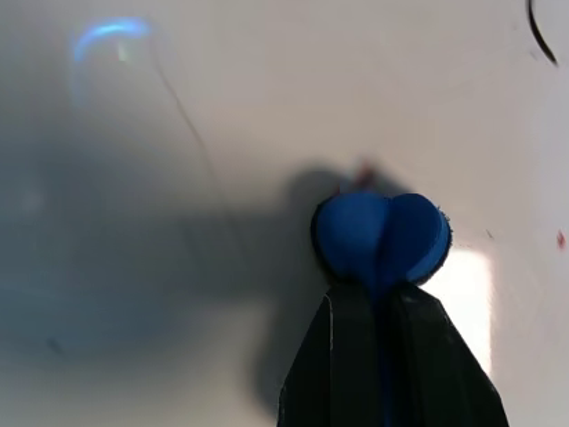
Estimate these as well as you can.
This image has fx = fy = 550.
Please determine how far apart the point at (98, 260) and the blue eraser at (381, 239) are.
A) 2.5 cm B) 3.5 cm C) 7.1 cm D) 5.0 cm
C
distance from camera to the blue eraser at (381, 239)?
A) 23.4 cm B) 12.2 cm
B
Work out whether the point at (304, 177) or the point at (341, 267) is the more distant one.
A) the point at (304, 177) B) the point at (341, 267)
A
The point at (98, 260) — depth?
A) 14.1 cm B) 40.7 cm C) 23.9 cm D) 8.3 cm
A
Which of the point at (97, 319) and the point at (398, 259) is at the front, depth-wise?
A) the point at (398, 259) B) the point at (97, 319)
A
Which is the more distant of the point at (459, 422) and the point at (108, 337)?
A) the point at (459, 422) B) the point at (108, 337)
B
Using depth, how far is the point at (341, 267) from the point at (304, 177)?
A) 7.2 cm B) 1.8 cm C) 3.6 cm D) 14.5 cm
C
